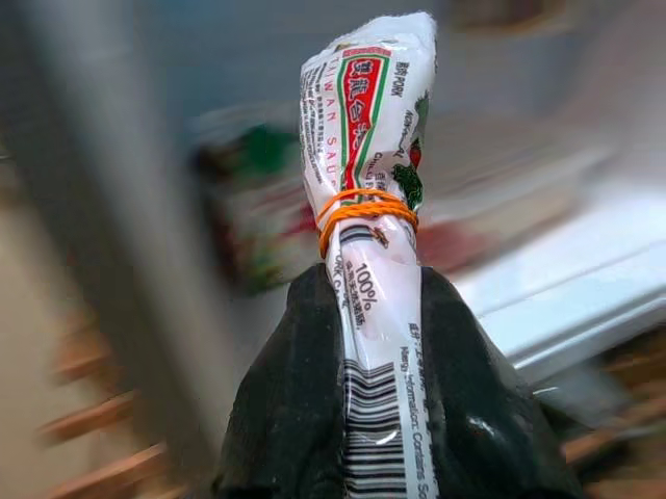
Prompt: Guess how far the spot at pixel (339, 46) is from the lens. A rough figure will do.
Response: about 11 centimetres

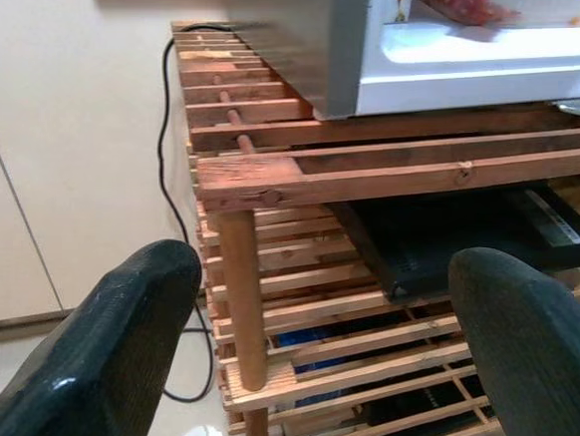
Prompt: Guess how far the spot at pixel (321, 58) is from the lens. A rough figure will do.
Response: about 25 centimetres

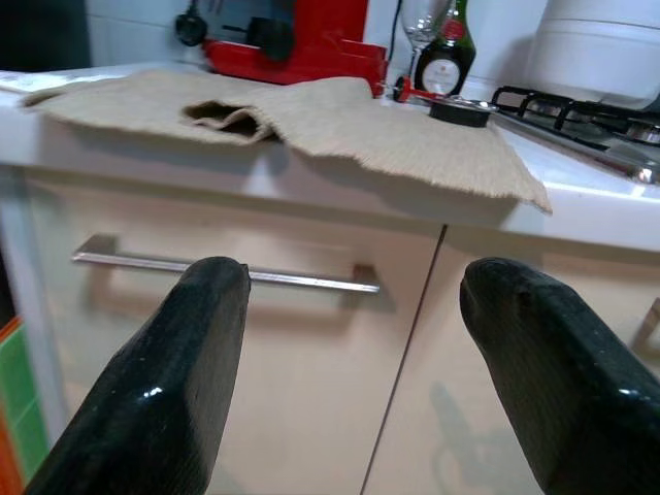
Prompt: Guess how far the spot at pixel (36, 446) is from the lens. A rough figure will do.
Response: about 37 centimetres

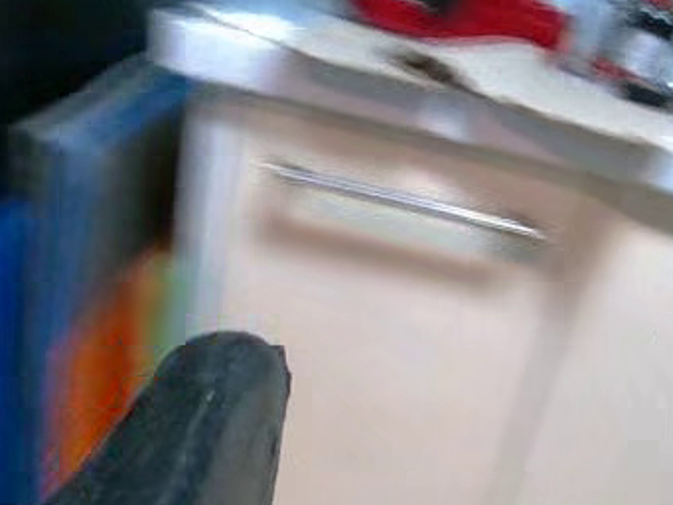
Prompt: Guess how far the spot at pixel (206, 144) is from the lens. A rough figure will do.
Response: about 64 centimetres

